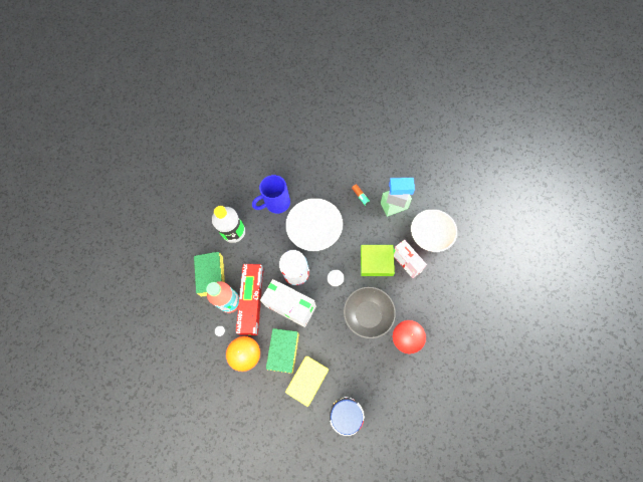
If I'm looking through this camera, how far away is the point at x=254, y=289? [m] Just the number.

1.032

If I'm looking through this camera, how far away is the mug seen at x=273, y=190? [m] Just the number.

1.157

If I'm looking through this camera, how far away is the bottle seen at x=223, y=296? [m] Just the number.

0.945

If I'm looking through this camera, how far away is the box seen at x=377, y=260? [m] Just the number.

1.054

